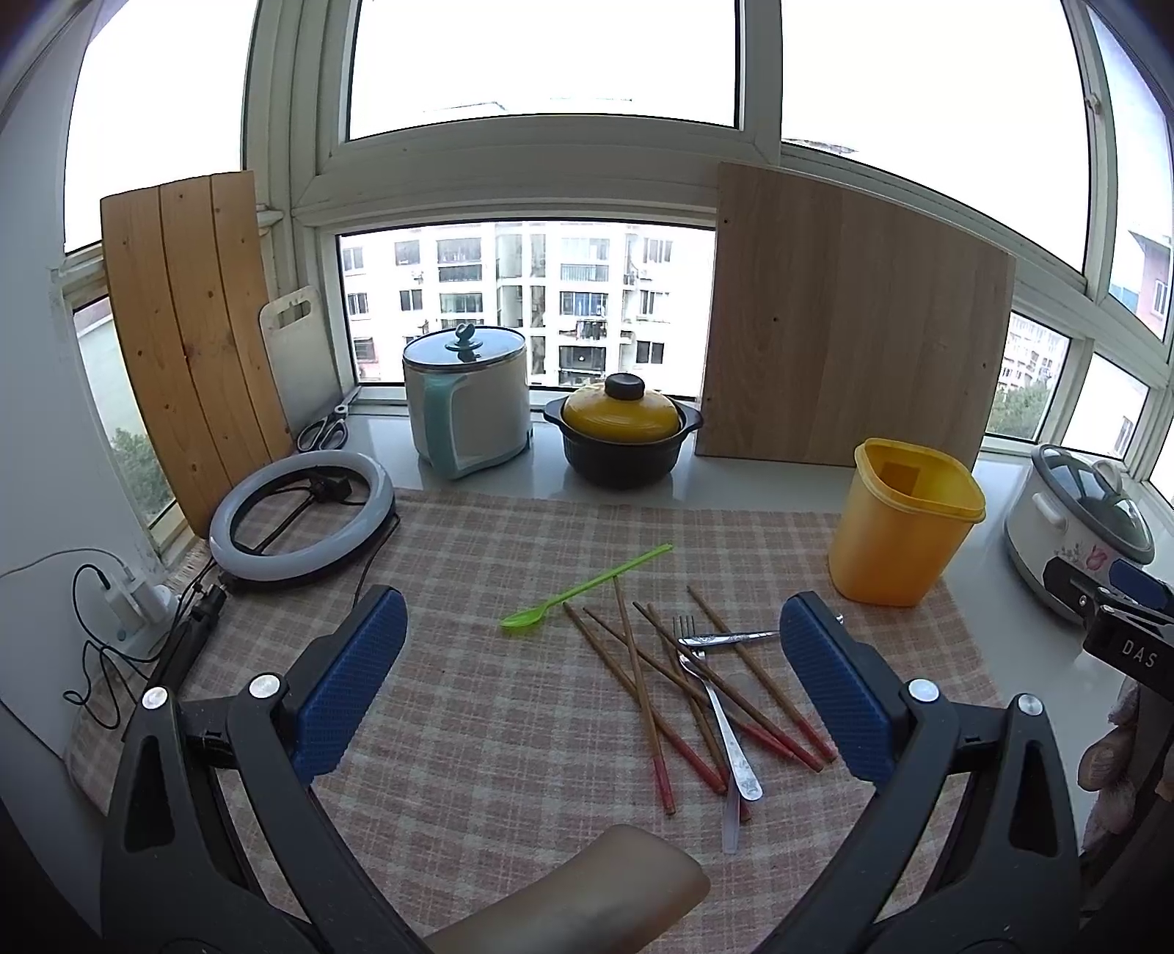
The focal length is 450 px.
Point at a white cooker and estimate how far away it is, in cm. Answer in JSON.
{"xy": [469, 400], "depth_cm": 51.4}
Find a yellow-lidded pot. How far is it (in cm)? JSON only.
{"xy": [622, 433], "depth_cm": 51.8}
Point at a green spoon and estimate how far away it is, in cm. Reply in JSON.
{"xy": [579, 587], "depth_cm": 39.1}
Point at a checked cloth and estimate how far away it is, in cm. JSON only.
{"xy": [469, 734], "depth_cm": 28.6}
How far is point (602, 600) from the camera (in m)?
0.41
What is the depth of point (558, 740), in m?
0.29
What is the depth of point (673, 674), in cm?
32.9
